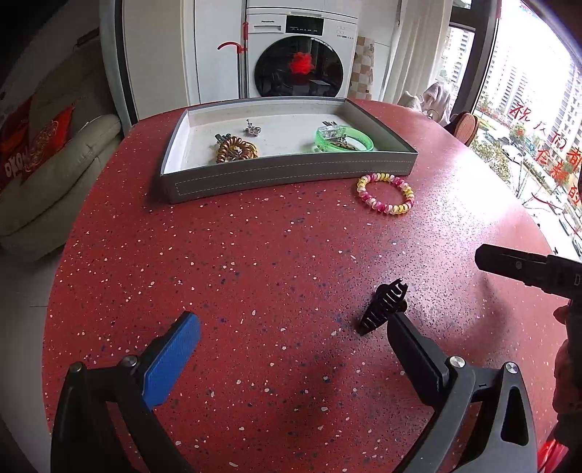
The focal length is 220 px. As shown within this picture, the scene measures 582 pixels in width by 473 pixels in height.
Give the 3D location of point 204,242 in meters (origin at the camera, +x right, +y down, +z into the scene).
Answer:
(-0.074, -0.006, 0.177)

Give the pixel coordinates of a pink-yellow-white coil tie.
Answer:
(386, 194)

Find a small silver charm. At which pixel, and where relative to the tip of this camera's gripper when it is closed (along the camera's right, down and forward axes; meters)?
(252, 128), offset (-0.058, -0.206, 0.154)

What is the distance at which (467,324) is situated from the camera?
0.143 meters

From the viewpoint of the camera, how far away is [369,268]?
17.2 centimetres

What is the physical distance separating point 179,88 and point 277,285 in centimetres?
99.2

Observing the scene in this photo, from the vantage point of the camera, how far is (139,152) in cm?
27.7

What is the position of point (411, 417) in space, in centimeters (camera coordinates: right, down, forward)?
(7.9, 11.2, 10.3)

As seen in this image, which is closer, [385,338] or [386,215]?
[385,338]

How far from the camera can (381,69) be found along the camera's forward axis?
1.071 meters

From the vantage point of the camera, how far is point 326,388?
117mm

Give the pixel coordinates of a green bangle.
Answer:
(344, 139)

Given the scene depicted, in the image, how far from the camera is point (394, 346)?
0.314 feet

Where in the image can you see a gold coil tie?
[236,148]

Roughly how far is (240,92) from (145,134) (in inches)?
29.40

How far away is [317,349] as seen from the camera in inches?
5.23

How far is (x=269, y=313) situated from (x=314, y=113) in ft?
1.200

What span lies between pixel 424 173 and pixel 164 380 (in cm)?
35.5

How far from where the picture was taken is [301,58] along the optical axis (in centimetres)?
87.9

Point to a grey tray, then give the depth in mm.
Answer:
(291, 174), 215 mm

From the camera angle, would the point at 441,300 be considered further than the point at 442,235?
No

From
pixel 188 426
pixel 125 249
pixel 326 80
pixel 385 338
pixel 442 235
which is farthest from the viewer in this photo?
pixel 326 80
